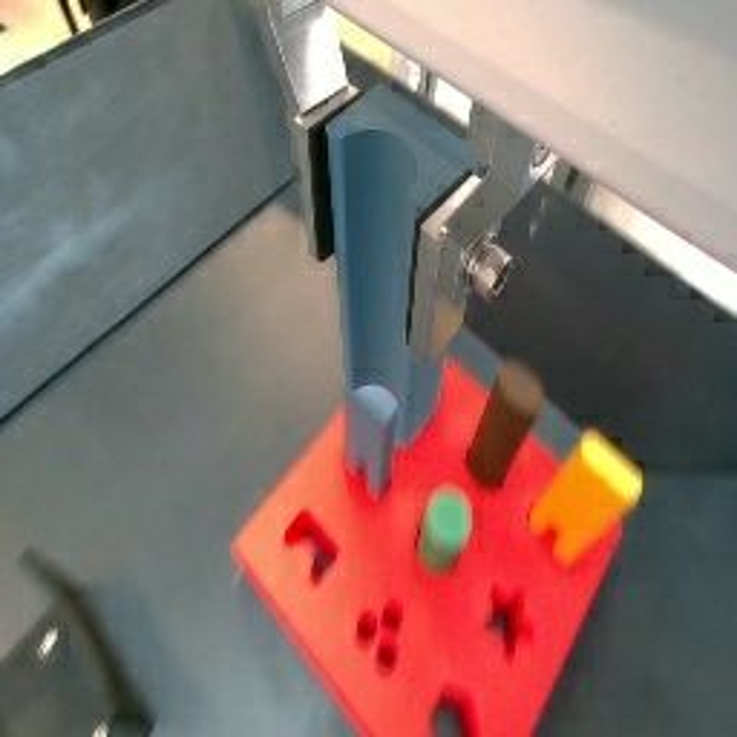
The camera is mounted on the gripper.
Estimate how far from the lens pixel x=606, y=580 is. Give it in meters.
0.398
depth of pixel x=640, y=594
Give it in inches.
15.5
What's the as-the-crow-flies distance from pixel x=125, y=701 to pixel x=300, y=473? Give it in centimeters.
17.5
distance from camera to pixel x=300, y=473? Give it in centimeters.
38.6
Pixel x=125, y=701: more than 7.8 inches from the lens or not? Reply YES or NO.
YES.
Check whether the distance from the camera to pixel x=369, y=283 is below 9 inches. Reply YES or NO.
YES.
